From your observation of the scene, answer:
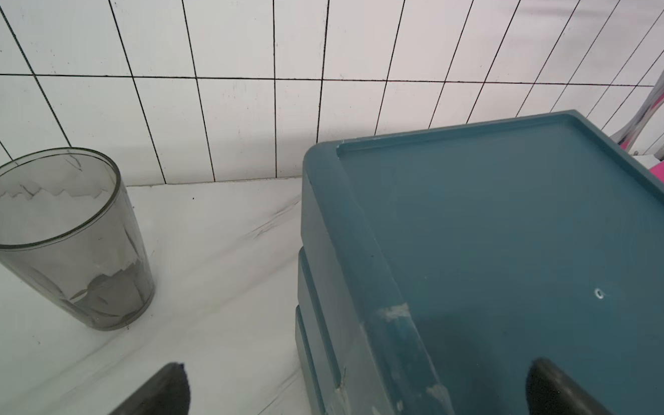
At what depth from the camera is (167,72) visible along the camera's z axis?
1.093 ft

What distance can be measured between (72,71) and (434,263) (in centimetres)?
36.4

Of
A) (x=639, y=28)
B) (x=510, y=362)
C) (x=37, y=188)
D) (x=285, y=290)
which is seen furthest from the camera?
(x=639, y=28)

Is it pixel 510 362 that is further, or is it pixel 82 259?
pixel 82 259

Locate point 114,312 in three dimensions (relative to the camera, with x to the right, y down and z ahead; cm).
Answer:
(-17.7, 7.9, 29.3)

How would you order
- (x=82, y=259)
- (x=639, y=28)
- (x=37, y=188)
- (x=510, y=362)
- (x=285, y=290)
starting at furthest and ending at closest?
(x=639, y=28), (x=285, y=290), (x=37, y=188), (x=82, y=259), (x=510, y=362)

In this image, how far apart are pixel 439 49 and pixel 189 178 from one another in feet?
1.093

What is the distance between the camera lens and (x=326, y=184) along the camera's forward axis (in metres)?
0.147

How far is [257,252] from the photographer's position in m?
0.375

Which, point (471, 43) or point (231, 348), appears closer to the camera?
point (231, 348)

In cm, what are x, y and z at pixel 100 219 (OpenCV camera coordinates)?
(-14.9, 0.6, 22.7)

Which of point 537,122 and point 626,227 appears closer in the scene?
point 626,227

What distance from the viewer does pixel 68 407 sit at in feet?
0.912

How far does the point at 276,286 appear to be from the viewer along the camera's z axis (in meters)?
0.353

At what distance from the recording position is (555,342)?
0.381 ft

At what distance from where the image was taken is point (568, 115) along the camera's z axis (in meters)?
0.201

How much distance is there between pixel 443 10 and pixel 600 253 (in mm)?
287

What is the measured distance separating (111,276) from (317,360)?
0.553 feet

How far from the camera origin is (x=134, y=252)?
0.276 metres

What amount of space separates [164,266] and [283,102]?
20.4cm

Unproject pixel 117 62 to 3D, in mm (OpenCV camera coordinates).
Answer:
(-200, -128, 318)

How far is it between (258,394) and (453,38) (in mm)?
385

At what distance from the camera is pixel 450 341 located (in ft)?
0.369
